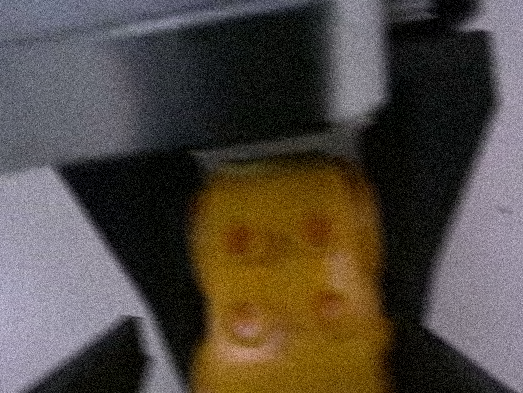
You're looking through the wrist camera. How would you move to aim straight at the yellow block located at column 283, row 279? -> 0.4 centimetres to the right, 1.7 centimetres up
